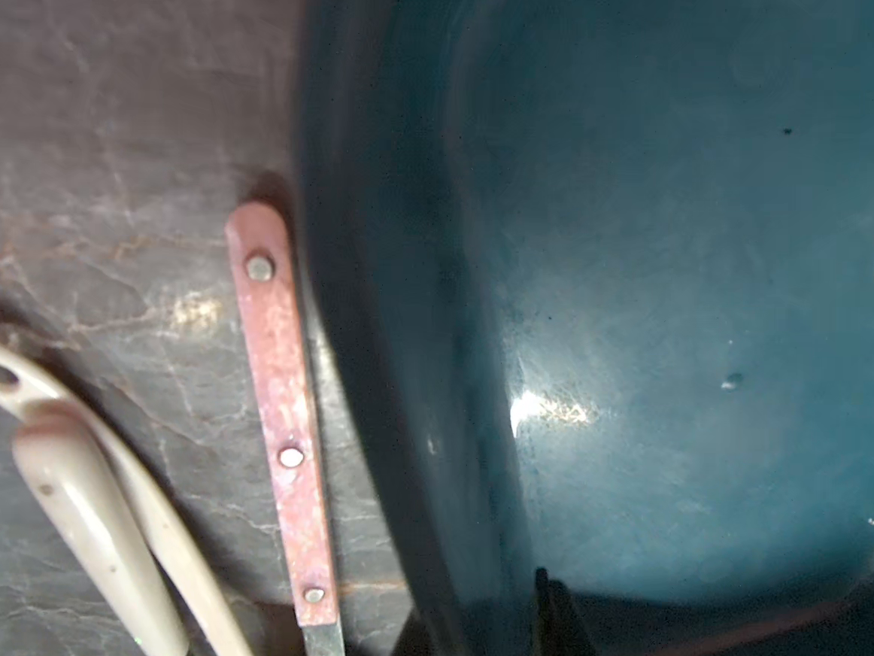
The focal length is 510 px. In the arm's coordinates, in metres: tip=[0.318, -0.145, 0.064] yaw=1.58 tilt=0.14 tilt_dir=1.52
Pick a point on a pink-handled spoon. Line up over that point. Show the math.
Pink-handled spoon: pixel (280, 405)
Where the gripper would land: (468, 439)
Gap right in the image ≈ -0.044 m
Gap up in the image ≈ 0.018 m
Image right, in the arm's axes = (cos(yaw), sin(yaw)) = (cos(1.58), sin(1.58)) = (-0.009, 1.000)
Image up, in the arm's axes = (-sin(yaw), cos(yaw)) = (-1.000, -0.009)
Move = gap right × image right + gap up × image up = -0.044 × (-0.009, 1.000) + 0.018 × (-1.000, -0.009) = (-0.018, -0.044) m
Target = tip + move = (0.318, -0.145) + (-0.018, -0.044) = (0.300, -0.189) m
Distance to move = √((-0.018)² + (-0.044)²) = 0.048 m
Lined up to begin with (within 0.02 m)? 0.048 ≥ 0.02, so no
